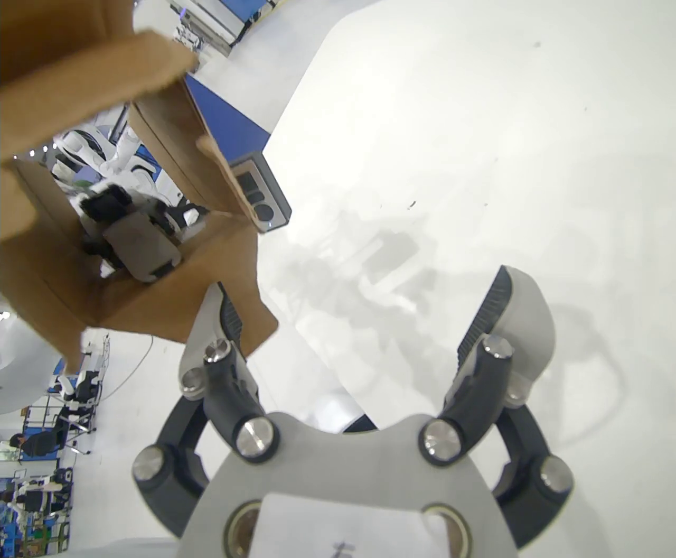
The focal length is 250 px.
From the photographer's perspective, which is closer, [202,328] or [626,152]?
[202,328]

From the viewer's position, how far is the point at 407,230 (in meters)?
0.276

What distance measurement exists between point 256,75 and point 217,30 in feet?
7.116

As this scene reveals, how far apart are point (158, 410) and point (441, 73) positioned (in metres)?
2.853

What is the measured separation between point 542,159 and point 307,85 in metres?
0.545

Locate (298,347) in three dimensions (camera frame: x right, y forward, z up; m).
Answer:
(-0.059, 0.323, -0.096)

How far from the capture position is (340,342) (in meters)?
0.285

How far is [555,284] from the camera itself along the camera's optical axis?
0.183m

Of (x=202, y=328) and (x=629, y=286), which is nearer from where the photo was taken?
(x=202, y=328)

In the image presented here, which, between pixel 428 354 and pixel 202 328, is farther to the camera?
pixel 428 354

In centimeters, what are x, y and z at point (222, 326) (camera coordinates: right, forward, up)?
(-4.8, 9.8, -2.2)

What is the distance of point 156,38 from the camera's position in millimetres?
76

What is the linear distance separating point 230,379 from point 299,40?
352.8 centimetres

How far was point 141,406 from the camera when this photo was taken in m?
2.342

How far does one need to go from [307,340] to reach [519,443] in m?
0.265

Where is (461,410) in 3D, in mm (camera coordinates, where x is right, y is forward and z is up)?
(27, 60, -33)

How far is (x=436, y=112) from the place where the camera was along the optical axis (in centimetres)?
30.2

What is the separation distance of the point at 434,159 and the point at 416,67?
176mm

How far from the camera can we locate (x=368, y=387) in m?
0.247

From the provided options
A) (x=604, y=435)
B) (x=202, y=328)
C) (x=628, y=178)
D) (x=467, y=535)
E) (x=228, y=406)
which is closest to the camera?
(x=467, y=535)

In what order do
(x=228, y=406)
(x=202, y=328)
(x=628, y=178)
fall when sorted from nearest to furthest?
(x=228, y=406), (x=202, y=328), (x=628, y=178)

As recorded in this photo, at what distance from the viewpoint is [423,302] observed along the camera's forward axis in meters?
0.240

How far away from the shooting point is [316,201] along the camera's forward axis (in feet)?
1.302
